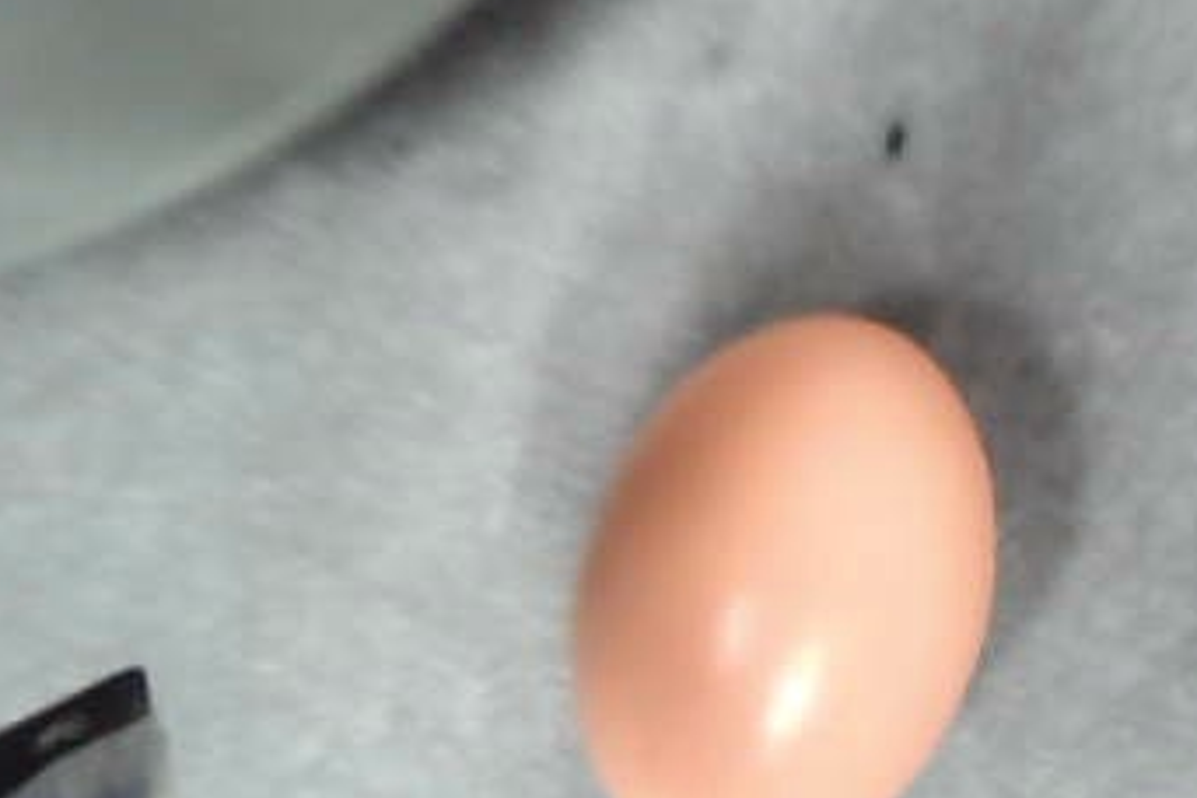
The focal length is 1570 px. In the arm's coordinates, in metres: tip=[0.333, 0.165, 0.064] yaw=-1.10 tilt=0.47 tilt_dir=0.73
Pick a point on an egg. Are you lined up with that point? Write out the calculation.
Egg: pixel (792, 582)
Spot straight below the gripper: (747, 685)
Offset right in the image ≈ 0.005 m
Offset up in the image ≈ 0.011 m
Image right, in the arm's axes = (cos(yaw), sin(yaw)) = (cos(-1.10), sin(-1.10)) = (0.454, -0.891)
Image up, in the arm's axes = (-sin(yaw), cos(yaw)) = (0.891, 0.454)
Move = offset right × image right + offset up × image up = 0.005 × (0.454, -0.891) + 0.011 × (0.891, 0.454) = (0.012, 0.001) m
Goal = tip + move = (0.333, 0.165) + (0.012, 0.001) = (0.345, 0.166) m
Length of the move = √(0.012² + 0.001²) = 0.012 m
Lined up (within 0.02 m)? 0.012 < 0.02, so yes
